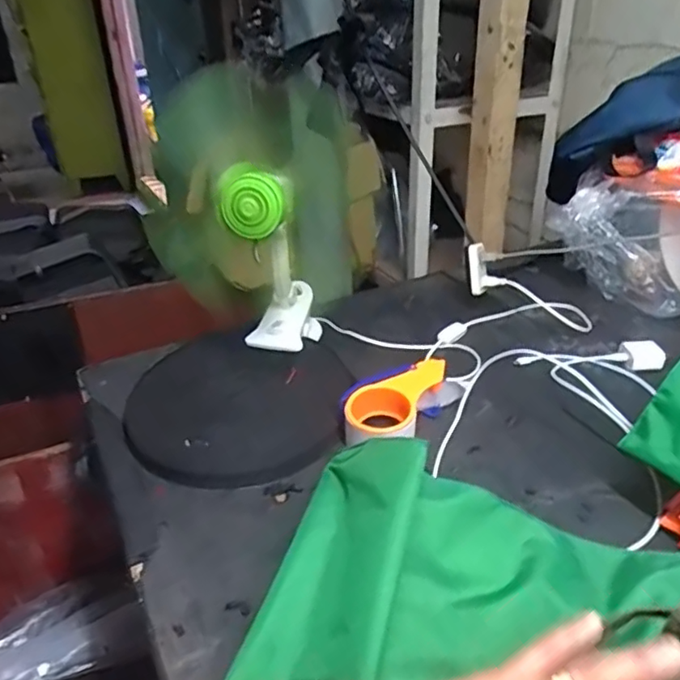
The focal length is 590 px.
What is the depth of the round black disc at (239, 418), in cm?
73.4
